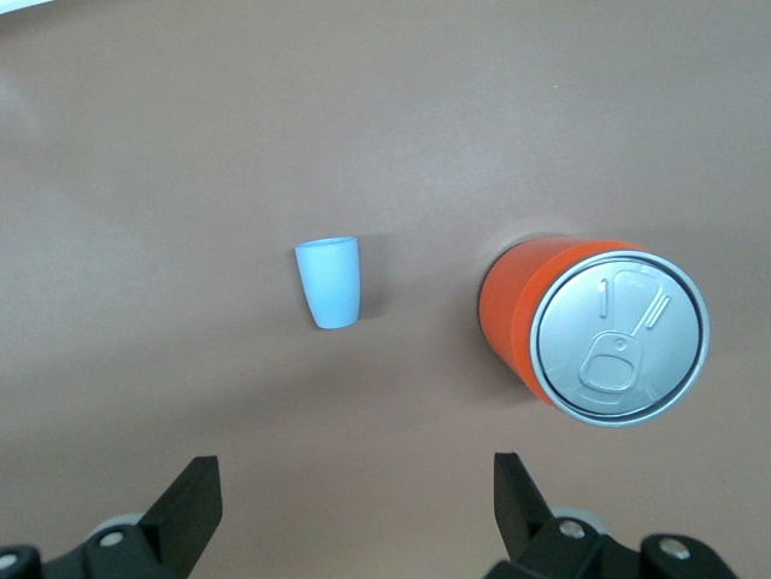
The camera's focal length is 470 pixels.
Suppose the robot picks up the cup seen at (328, 262), then the grey pull-tab lid seen at (619, 337). Which way does its hand move between the picks, right or left? Answer in JSON.
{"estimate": "right"}
Which side of the grey pull-tab lid seen at (619, 337), right or left in the camera view, faces away from the cup seen at (328, 262)? Answer in JSON.
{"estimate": "right"}
